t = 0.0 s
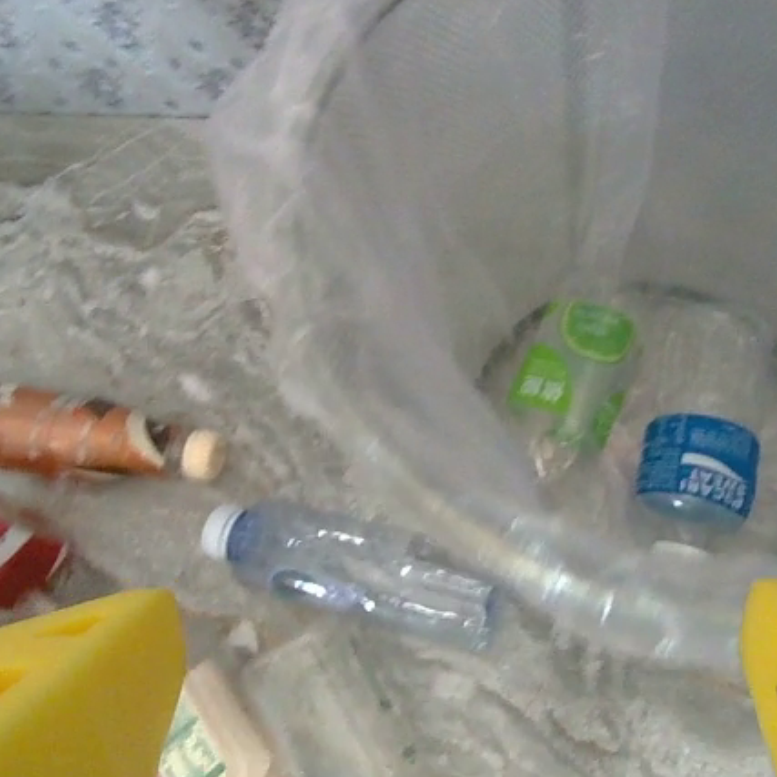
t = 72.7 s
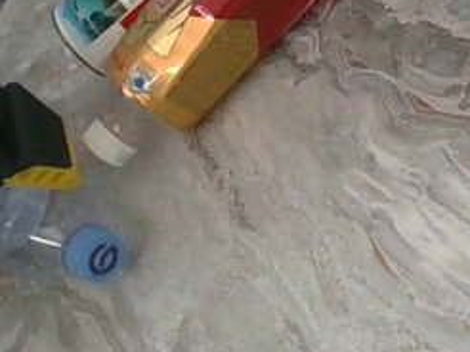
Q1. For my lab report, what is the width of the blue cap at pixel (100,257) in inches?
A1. Probably around 1.4 inches.

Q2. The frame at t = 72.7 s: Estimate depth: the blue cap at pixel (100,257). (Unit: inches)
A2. The camera is 17.2 inches from the blue cap at pixel (100,257).

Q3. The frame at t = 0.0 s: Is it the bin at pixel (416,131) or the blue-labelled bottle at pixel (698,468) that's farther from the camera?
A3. Farther: the blue-labelled bottle

